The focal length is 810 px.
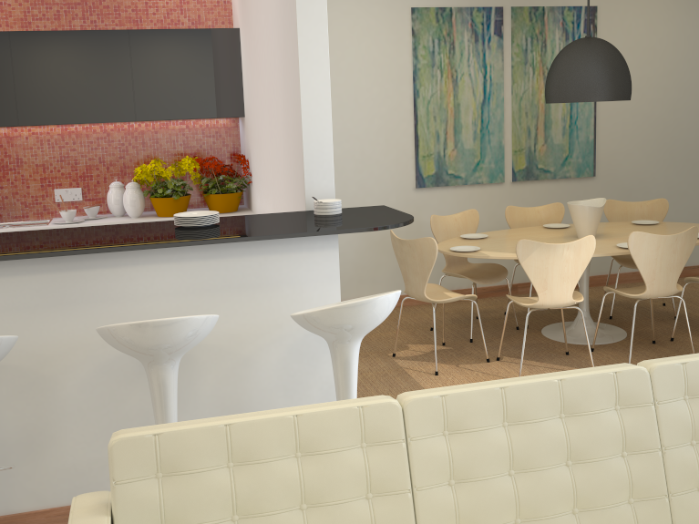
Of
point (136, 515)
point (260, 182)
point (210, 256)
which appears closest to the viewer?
point (136, 515)

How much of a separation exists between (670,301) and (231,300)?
470 centimetres

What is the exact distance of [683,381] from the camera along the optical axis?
8.07ft

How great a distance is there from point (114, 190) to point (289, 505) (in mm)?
4379

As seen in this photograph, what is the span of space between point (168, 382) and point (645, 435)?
171 cm

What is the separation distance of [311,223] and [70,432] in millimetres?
1368

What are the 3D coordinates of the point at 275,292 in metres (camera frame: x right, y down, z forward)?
(-0.32, 0.13, 3.55)

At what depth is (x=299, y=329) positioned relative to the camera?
3.61 m

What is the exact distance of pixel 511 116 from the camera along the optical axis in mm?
7019

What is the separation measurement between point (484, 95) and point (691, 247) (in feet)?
7.97

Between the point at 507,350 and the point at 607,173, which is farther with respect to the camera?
the point at 607,173

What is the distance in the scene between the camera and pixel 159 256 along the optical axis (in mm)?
3395

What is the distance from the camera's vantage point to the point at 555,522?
91.0 inches

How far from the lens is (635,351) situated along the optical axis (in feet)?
18.3

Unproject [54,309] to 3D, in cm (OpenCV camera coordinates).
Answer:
(-121, 19, 332)

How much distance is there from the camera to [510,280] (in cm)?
731

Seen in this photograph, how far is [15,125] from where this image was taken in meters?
5.70

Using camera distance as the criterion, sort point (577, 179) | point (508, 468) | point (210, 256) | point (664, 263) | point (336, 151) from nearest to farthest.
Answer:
point (508, 468) → point (210, 256) → point (664, 263) → point (336, 151) → point (577, 179)

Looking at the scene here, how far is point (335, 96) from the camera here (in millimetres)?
6609

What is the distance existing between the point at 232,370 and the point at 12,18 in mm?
3802

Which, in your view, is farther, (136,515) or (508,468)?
(508,468)

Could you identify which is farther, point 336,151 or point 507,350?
point 336,151

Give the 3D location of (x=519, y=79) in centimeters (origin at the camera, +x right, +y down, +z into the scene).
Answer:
(147, -159, 698)
